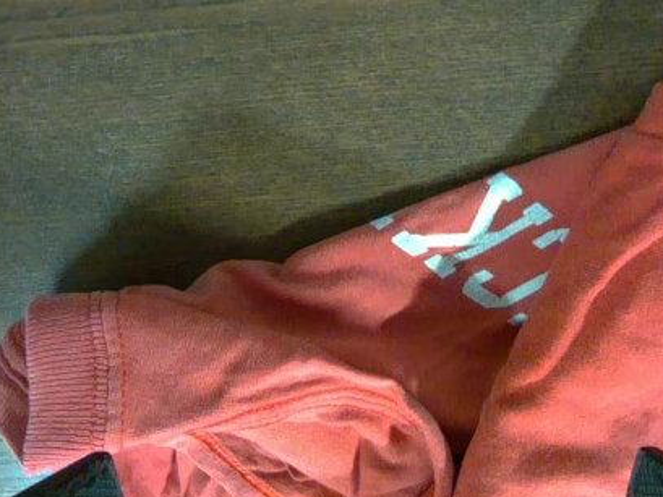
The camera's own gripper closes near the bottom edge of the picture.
Operator check: the cloth at (628, 298) left or right of TCP? right
How far ahead of the fingertips is the cloth at (628, 298), measured along the gripper's pointing direction? (in cm) 6.3
